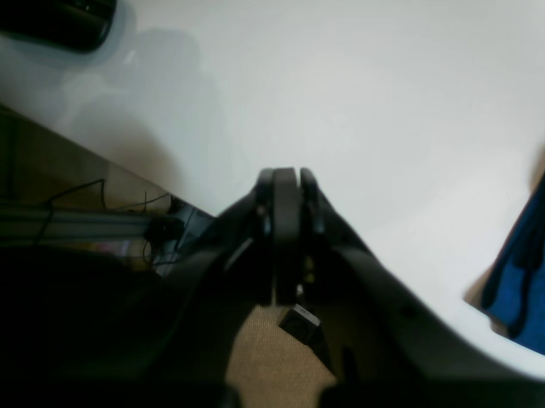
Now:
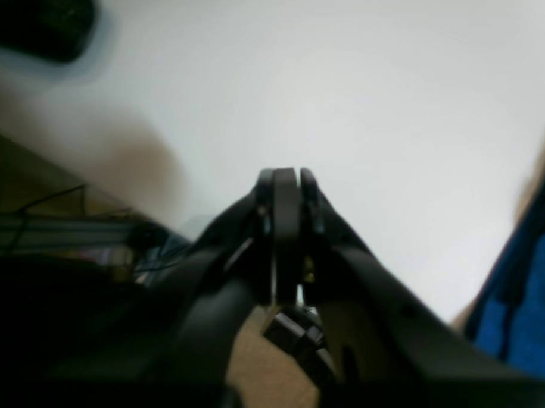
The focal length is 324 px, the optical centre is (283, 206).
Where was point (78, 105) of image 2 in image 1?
[102, 91]
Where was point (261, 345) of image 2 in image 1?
[278, 335]
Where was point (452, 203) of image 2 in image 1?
[467, 171]
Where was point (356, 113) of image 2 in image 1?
[370, 88]
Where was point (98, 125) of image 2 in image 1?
[121, 110]
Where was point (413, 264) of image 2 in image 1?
[430, 232]
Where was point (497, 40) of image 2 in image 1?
[509, 9]
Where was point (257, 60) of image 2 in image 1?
[272, 41]
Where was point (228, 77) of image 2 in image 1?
[244, 59]
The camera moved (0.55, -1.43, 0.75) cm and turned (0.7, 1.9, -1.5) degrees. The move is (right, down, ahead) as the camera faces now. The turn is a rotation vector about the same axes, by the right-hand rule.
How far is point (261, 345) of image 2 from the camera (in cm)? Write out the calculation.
In image 1: (278, 335)
Lens distortion: small
Corrected for the turn = (278, 335) rotated by (-0.7, -1.9, 1.5) degrees = (264, 339)
Shift in y = 339 - 345 = -6 px, too small to triangulate
Depth ≈ 92.0 cm
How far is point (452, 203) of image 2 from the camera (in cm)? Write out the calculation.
In image 1: (467, 171)
Lens distortion: small
Corrected for the turn = (467, 171) rotated by (-0.7, -1.9, 1.5) degrees = (454, 180)
Shift in y = 180 - 203 = -23 px
Pixels from centre = 180 - 206 = -26 px
Depth = (focal length · move down - pixels from centre · move ahead) / shift = (324 · (-1.43) - (-26) · 0.75) / (-23) = (-463.32 - (-19.5)) / (-23) = -443.82 / (-23) = 19.3 cm
